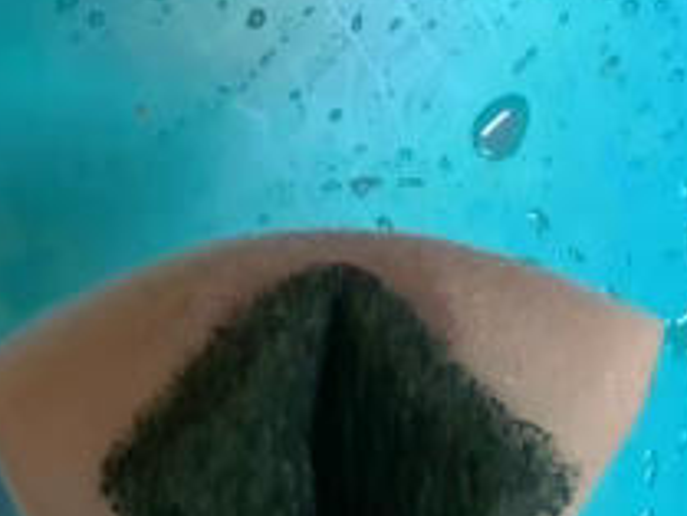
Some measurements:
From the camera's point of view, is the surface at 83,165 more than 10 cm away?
Yes
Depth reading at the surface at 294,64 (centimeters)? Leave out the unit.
21
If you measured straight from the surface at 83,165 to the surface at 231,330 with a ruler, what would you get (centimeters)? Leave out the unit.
14
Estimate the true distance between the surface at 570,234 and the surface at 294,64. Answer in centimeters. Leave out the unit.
7
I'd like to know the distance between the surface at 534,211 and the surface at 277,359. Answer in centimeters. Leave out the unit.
16
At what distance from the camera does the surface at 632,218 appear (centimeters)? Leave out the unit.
24
